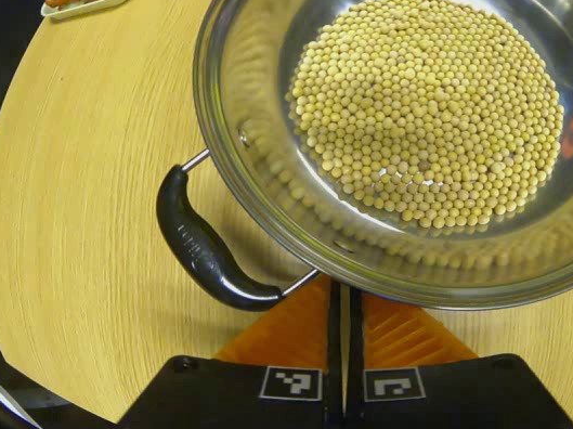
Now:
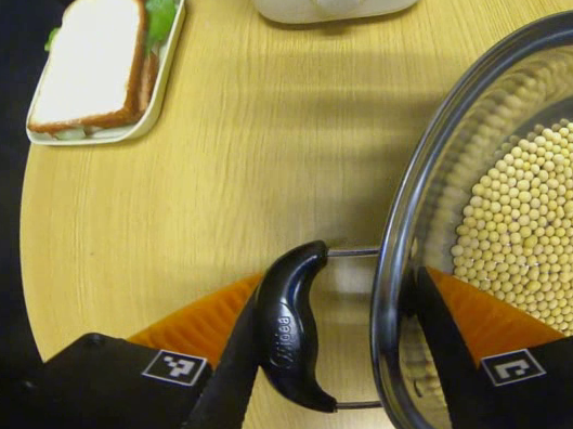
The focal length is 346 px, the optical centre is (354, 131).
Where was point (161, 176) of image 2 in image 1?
[127, 23]
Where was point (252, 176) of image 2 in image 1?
[182, 15]
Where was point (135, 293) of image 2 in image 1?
[82, 96]
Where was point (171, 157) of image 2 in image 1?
[136, 13]
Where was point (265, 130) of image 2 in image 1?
out of view
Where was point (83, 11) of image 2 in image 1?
out of view
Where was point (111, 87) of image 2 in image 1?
out of view
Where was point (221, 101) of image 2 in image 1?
out of view
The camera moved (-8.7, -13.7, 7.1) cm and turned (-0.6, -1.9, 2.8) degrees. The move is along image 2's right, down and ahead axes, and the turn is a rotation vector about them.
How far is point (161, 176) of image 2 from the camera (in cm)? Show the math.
Match in image 1: (127, 23)
Lens distortion: too large to triangulate
Depth ≈ 18.9 cm
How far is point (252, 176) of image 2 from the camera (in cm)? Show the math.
Match in image 1: (182, 15)
Lens distortion: too large to triangulate
Depth ≈ 18.9 cm
